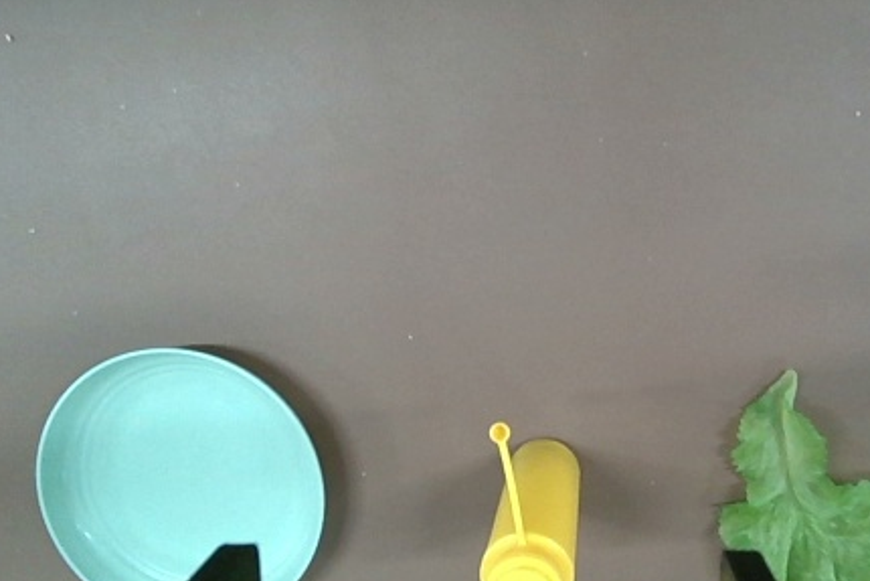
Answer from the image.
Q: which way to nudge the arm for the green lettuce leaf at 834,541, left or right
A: Right.
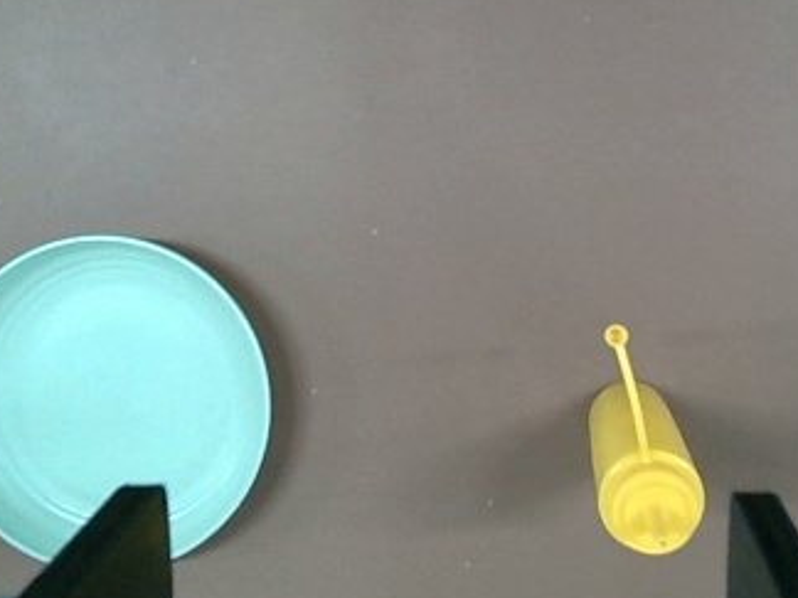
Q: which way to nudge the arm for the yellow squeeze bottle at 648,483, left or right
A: Right.
